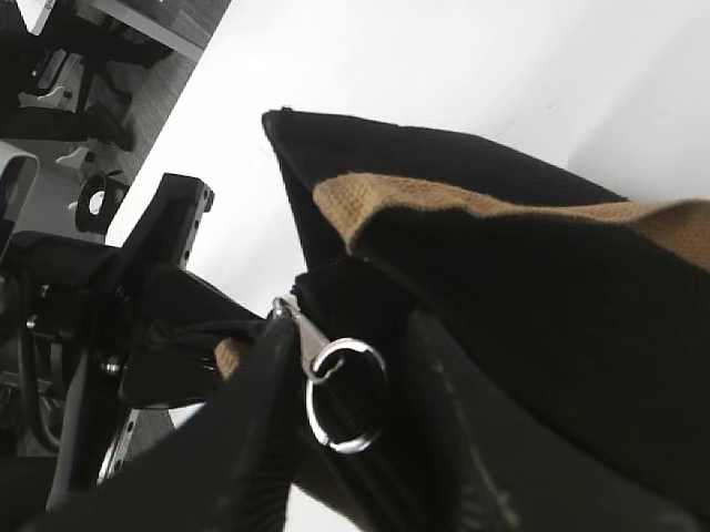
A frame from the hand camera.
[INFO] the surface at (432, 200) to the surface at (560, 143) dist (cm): 18.7
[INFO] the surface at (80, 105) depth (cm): 276.6
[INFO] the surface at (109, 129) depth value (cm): 269.9
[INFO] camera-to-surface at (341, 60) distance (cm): 46.3
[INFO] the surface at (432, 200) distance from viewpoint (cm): 14.4
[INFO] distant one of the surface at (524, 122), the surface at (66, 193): surface at (66, 193)
